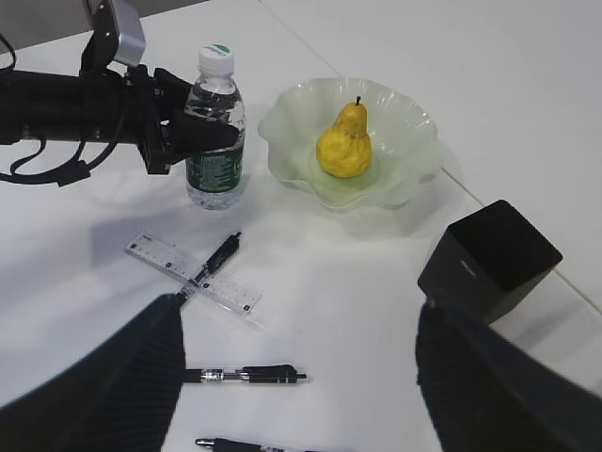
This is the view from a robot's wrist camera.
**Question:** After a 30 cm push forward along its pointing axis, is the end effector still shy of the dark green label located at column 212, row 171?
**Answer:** Yep

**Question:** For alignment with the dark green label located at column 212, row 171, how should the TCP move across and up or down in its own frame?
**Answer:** Left 8 cm / down 9 cm

